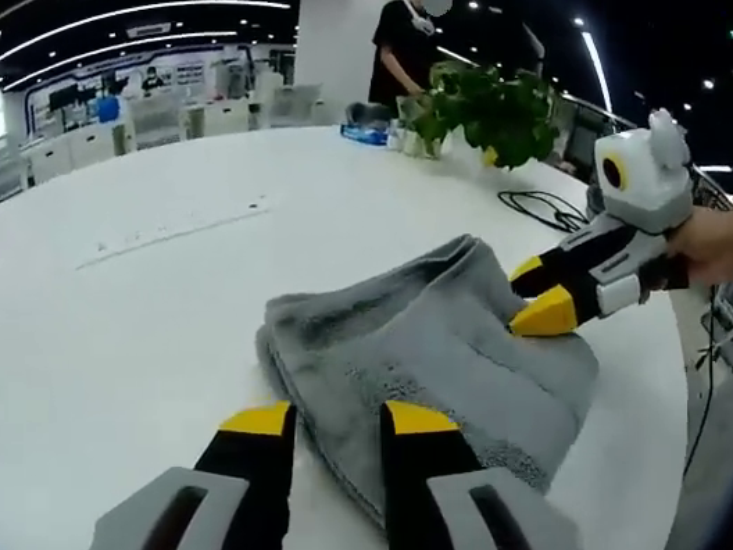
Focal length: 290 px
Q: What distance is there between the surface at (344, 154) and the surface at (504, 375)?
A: Straight line: 61.2 cm.
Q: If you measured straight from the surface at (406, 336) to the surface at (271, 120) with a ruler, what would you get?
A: approx 265.1 cm
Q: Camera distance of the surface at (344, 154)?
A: Its depth is about 64.0 cm.
